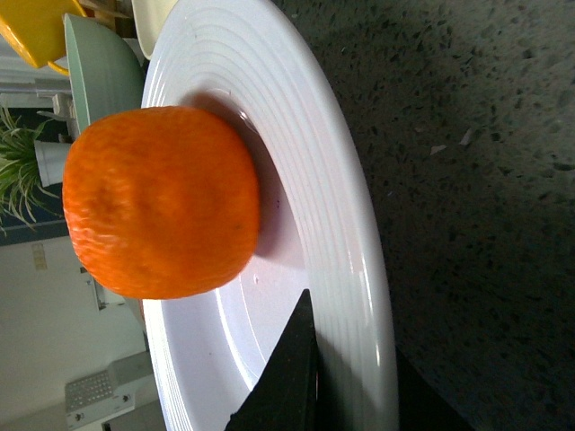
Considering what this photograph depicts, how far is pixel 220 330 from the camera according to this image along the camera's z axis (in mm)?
208

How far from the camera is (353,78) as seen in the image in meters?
0.120

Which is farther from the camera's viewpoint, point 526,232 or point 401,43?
point 401,43

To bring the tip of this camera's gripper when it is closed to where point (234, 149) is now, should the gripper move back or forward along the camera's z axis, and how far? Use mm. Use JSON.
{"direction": "forward", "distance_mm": 29}

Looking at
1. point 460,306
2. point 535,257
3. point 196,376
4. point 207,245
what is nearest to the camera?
point 535,257

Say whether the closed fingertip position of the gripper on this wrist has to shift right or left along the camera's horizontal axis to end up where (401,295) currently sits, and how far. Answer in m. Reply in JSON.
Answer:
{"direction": "right", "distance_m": 0.030}

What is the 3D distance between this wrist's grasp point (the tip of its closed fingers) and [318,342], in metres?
0.023

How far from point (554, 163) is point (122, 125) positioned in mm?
121

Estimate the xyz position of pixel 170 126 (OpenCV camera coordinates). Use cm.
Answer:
(-4.0, -3.2, 12.2)

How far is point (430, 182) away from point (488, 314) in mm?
38

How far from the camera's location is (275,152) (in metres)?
0.087

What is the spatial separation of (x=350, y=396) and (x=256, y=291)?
0.108 meters

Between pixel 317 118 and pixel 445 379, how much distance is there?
91 mm

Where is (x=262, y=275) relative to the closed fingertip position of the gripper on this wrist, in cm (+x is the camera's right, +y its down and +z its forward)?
(-1.9, 0.3, 6.3)

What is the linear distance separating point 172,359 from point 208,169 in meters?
0.134

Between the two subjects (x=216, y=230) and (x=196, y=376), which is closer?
(x=216, y=230)

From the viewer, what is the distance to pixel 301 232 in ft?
0.267

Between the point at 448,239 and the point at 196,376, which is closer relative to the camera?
the point at 448,239

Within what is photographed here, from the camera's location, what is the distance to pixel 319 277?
75 mm

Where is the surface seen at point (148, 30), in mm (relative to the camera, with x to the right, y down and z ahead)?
(-107, -146, 272)

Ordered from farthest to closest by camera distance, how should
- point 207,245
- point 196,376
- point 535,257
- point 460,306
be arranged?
point 196,376
point 207,245
point 460,306
point 535,257

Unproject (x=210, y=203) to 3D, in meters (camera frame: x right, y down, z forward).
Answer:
(-0.026, -0.006, 0.121)

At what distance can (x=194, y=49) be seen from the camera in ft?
0.412

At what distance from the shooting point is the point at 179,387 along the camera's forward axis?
0.647 ft

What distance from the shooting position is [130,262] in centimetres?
11.5

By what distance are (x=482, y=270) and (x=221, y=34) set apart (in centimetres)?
9.7

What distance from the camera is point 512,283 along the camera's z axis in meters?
0.086
